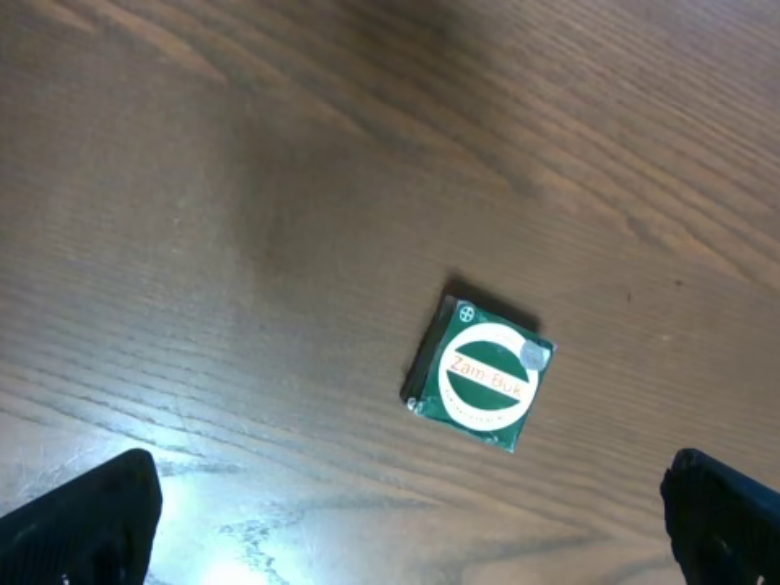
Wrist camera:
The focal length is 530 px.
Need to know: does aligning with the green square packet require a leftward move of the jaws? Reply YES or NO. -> NO.
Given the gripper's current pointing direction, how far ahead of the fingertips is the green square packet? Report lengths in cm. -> 15.7 cm.
